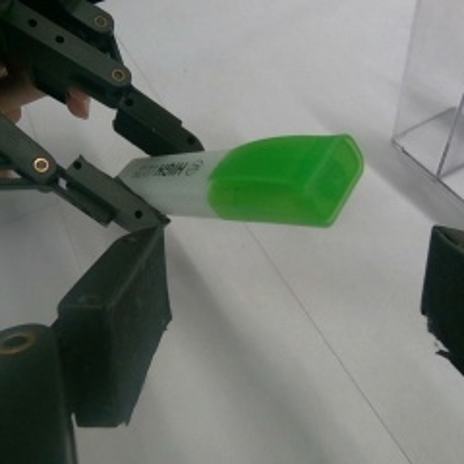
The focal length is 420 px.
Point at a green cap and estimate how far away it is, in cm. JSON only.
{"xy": [283, 180], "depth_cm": 10.8}
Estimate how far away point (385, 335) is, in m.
0.19
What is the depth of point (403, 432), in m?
0.17
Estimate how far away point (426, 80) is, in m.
0.21
